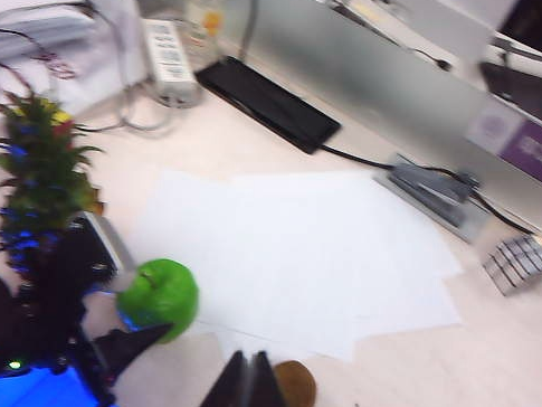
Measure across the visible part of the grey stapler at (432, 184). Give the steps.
Real span ≈ 16.8 cm
Endpoints: (397, 160), (485, 220)
Span in pixels = √((485 − 397)² + (220 − 160)²) = 107 px
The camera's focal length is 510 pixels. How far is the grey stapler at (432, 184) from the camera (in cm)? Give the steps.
Depth = focal length × real span / span in pixels = 510 × 16.8 / 107 = 80.1 cm
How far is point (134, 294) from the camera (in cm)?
48.7
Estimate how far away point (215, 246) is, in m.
0.647
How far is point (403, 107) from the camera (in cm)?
86.5
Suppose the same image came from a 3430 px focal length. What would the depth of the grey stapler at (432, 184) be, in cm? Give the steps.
Depth = focal length × real span / span in pixels = 3430 × 16.8 / 107 = 538.5 cm
